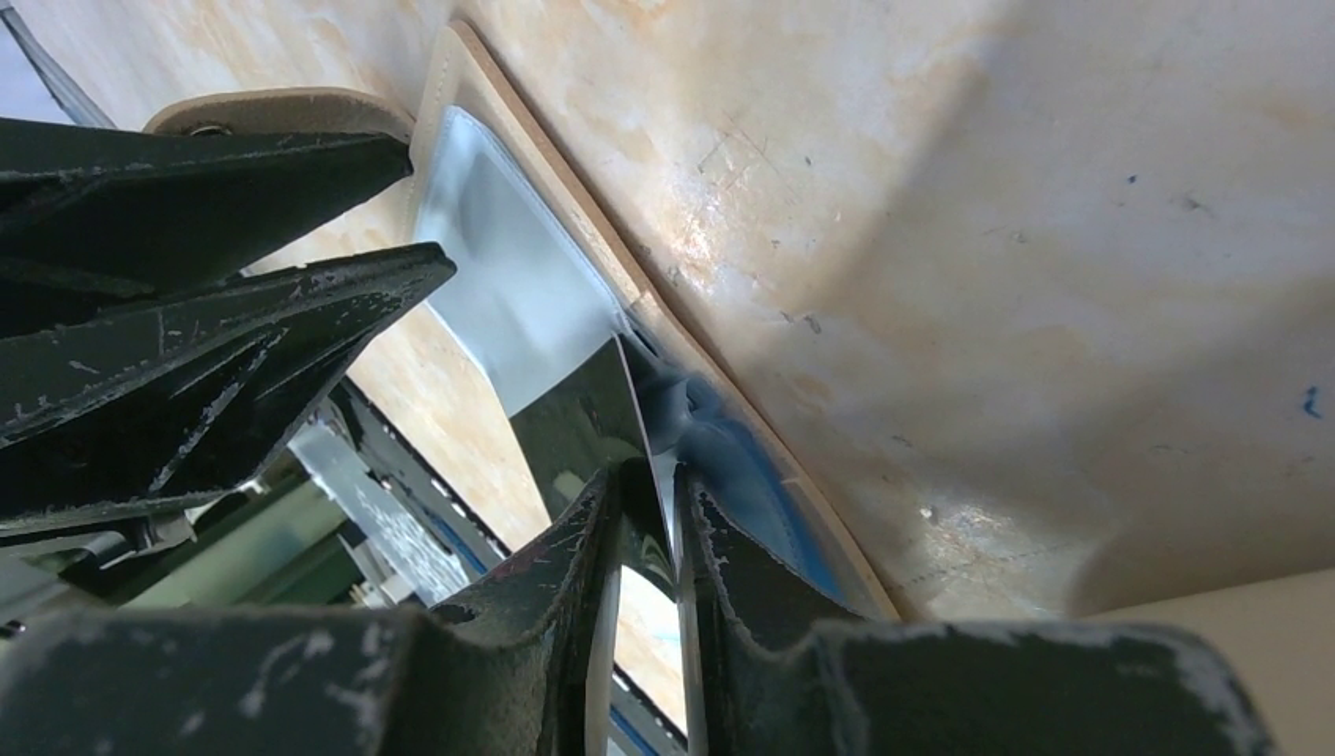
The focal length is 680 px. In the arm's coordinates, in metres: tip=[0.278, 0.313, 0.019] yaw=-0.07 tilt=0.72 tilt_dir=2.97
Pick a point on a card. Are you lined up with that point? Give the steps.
Card: pixel (591, 418)
Going straight down, the gripper lands at: (677, 451)
Error right in the image ≈ -0.016 m
Error up in the image ≈ 0.007 m
Image right, in the arm's axes = (cos(yaw), sin(yaw)) = (cos(-0.07), sin(-0.07)) = (0.998, -0.070)
Image up, in the arm's axes = (-sin(yaw), cos(yaw)) = (0.070, 0.998)
Move = error right · image right + error up · image up = -0.016 · (0.998, -0.070) + 0.007 · (0.070, 0.998) = (-0.015, 0.008) m
New position = tip + move = (0.278, 0.313) + (-0.015, 0.008) = (0.263, 0.321) m
Distance to move = √((-0.015)² + 0.008²) = 0.017 m
Lined up (within 0.02 m)? 0.017 < 0.02, so yes
